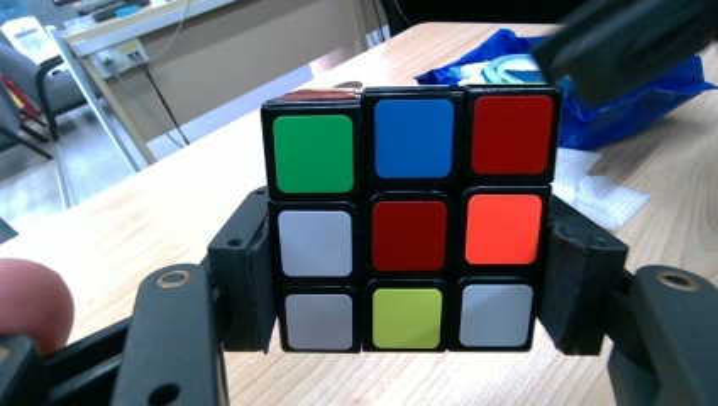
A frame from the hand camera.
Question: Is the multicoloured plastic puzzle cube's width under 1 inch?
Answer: no

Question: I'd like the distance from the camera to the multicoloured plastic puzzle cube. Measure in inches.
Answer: around 3.1 inches

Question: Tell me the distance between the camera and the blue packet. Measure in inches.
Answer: around 9.8 inches

